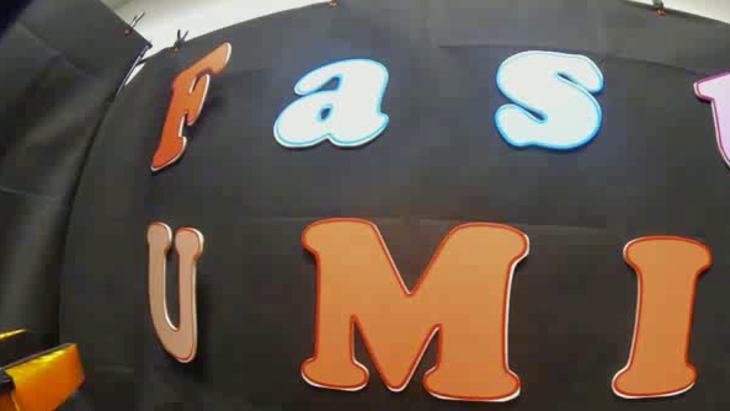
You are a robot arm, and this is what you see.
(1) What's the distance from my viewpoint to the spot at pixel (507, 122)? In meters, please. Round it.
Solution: It's about 0.62 m away.
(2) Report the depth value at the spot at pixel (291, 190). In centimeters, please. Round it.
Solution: Approximately 67 cm.
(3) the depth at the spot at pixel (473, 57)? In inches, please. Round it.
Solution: It's 27 in away.
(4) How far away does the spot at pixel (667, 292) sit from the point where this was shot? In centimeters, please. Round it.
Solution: That's 47 cm.
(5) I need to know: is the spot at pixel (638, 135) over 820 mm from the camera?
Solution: no
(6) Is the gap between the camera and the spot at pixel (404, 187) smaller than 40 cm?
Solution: no
